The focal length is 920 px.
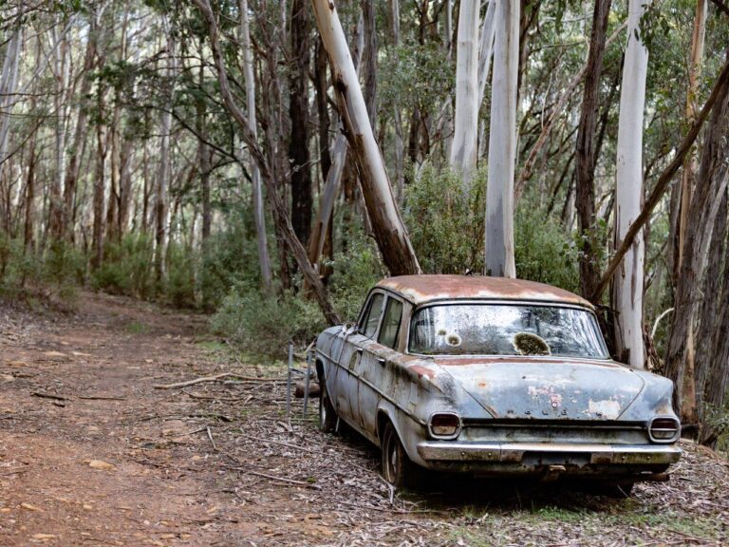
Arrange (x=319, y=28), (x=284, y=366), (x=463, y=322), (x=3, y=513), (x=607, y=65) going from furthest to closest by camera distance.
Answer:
(x=607, y=65), (x=284, y=366), (x=319, y=28), (x=463, y=322), (x=3, y=513)

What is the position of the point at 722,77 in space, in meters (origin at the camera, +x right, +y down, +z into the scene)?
(3.11, -1.70, 7.96)

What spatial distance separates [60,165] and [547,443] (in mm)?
30907

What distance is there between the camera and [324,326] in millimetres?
15500

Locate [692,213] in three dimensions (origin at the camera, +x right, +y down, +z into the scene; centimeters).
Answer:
(389, -72, 1089)

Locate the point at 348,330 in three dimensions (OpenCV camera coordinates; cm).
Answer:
(-14, 50, 820)

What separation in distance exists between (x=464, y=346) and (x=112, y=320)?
53.9 ft

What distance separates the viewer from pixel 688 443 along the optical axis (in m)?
8.96

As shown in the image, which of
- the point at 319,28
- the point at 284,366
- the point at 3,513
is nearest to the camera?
the point at 3,513

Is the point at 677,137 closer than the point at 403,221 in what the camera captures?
No

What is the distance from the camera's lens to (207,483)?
6629 millimetres

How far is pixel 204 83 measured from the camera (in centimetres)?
2522

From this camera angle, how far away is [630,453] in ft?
19.0

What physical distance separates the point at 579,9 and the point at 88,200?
1370 inches

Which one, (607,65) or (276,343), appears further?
(607,65)

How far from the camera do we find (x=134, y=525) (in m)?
5.41

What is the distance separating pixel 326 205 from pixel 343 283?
4.29m

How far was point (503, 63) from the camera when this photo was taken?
446 inches

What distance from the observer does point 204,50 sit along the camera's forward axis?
35281 millimetres

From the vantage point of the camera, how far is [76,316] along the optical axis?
20953 mm

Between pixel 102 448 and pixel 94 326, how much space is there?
41.3 feet

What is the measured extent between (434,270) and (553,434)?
608cm

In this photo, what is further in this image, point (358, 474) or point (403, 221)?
point (403, 221)
